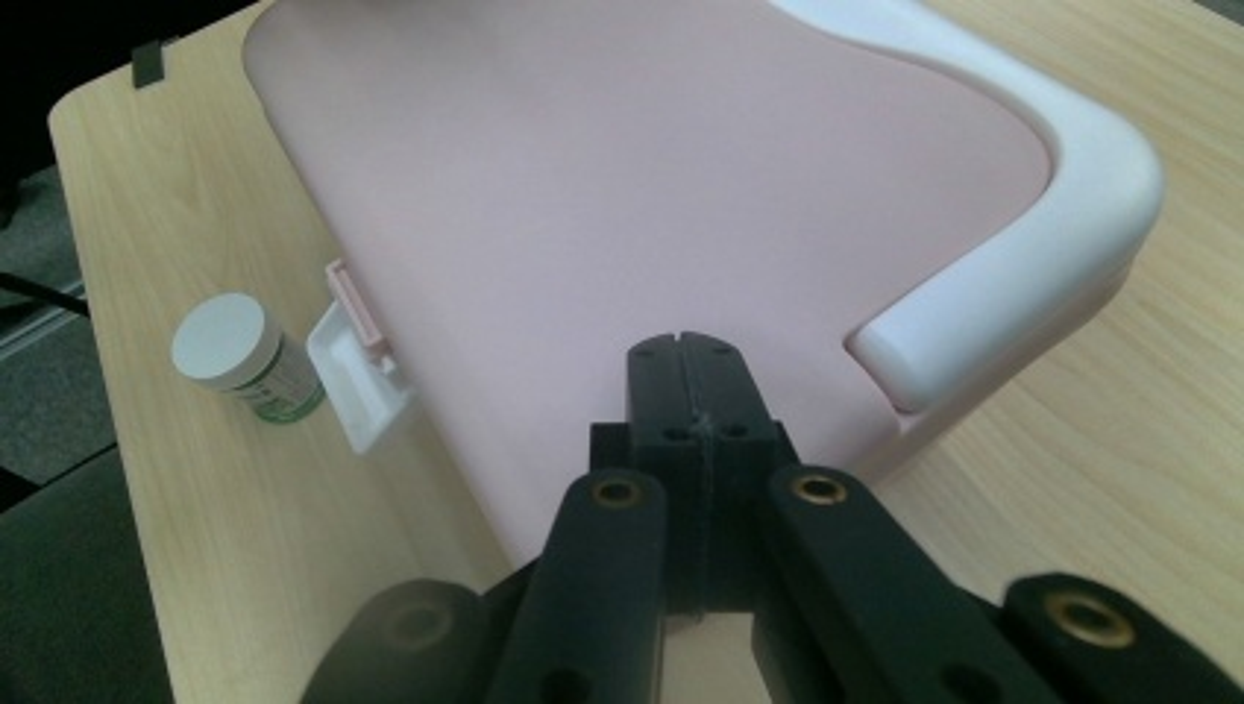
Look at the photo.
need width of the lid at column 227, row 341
Something like 37 millimetres.
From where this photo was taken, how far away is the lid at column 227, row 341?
It's roughly 261 millimetres from the lens.
